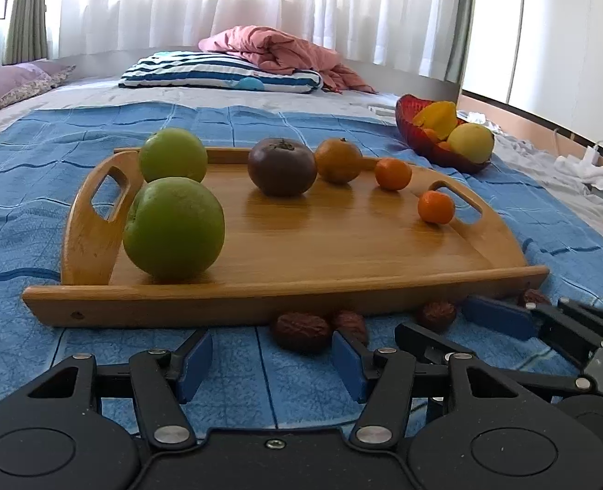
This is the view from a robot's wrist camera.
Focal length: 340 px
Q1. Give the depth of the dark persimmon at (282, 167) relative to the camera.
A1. 29.7 cm

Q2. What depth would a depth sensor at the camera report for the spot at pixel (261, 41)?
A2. 100.9 cm

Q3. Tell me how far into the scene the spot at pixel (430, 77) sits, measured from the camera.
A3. 171.0 cm

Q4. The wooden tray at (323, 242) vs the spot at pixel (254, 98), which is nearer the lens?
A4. the wooden tray at (323, 242)

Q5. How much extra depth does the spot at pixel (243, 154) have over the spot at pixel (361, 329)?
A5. 20.5 cm

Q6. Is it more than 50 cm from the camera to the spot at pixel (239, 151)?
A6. no

